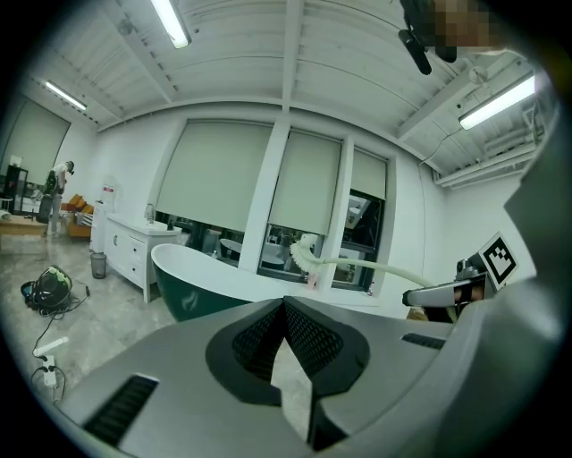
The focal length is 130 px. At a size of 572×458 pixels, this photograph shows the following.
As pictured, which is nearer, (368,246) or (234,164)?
(234,164)

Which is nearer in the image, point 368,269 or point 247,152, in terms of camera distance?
point 247,152

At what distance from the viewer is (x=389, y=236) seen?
61.98 inches

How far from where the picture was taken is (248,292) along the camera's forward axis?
4.421 ft

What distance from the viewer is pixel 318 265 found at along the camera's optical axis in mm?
322

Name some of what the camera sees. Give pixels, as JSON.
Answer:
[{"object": "brush", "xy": [358, 265]}]

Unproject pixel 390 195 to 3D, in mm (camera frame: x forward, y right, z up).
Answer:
(1659, 1534, 488)

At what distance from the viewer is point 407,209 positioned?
1545mm

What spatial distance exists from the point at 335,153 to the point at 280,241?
1463mm

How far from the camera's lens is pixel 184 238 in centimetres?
167.1

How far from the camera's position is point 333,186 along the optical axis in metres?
1.68

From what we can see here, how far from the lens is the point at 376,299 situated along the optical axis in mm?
1478

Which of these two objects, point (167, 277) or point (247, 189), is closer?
point (167, 277)

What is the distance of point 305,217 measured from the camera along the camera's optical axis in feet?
5.41

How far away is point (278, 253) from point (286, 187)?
881mm

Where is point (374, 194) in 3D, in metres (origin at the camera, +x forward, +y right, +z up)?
(1.725, 1.285, 0.496)

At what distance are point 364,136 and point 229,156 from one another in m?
1.91

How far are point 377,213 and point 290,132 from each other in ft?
5.77
